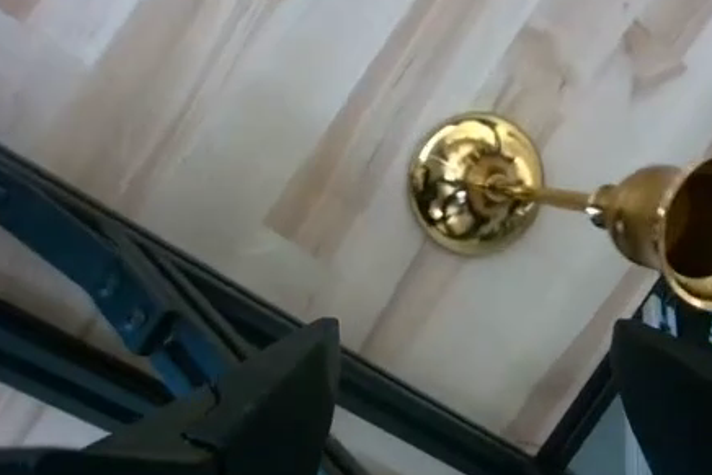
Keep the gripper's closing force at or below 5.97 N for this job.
Please estimate the fingertips' distance from the toppled brass holder at (606, 209). A rough figure will do. approx. 5 cm
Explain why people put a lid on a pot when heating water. A lid traps heat and steam, so the water boils faster.
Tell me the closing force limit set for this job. 5.97 N
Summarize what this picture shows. A shiny gold-coloured object with a round base, a thin stem and a cup-shaped end is on a pale wood-look surface, with dark gripper fingers and black frame bars in view.
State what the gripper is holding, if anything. The gripper isn't holding anything; its dark fingers are apart with nothing between them.
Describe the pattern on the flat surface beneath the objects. It has a wood-grain pattern of pale planks with light brown streaks.
